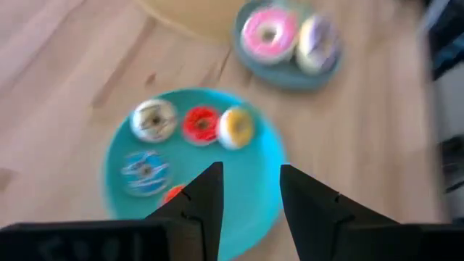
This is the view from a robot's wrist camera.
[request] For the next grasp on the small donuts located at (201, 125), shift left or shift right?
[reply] left
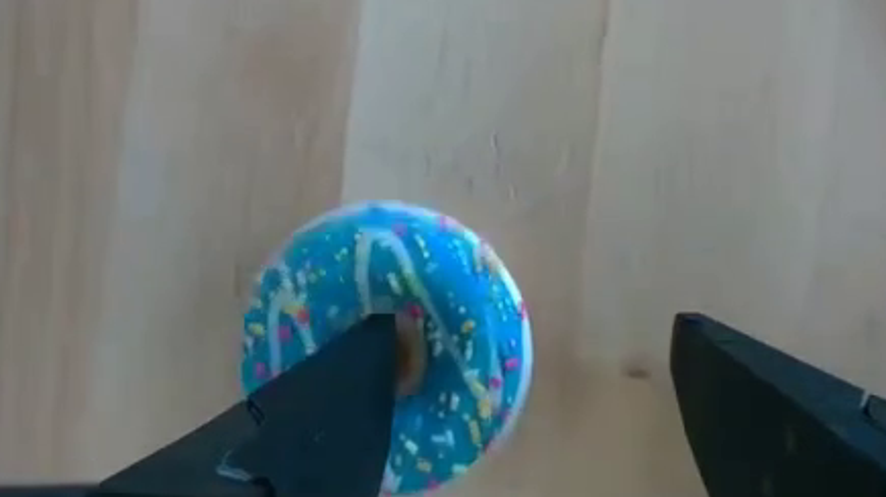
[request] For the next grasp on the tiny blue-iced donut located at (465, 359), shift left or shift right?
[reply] left
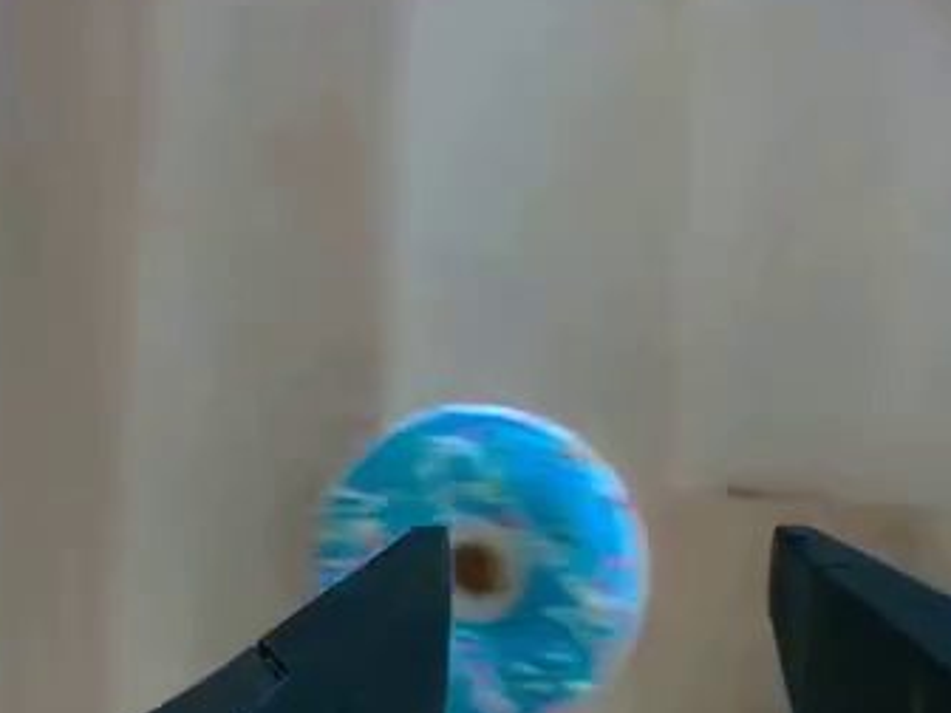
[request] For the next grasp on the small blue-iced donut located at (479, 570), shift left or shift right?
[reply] left
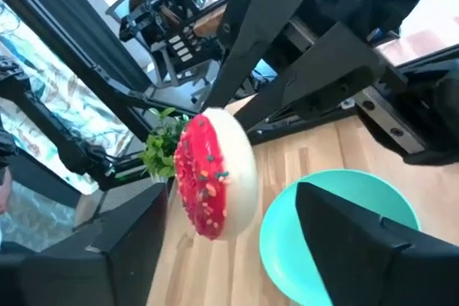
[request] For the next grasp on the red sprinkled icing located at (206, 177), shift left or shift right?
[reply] left
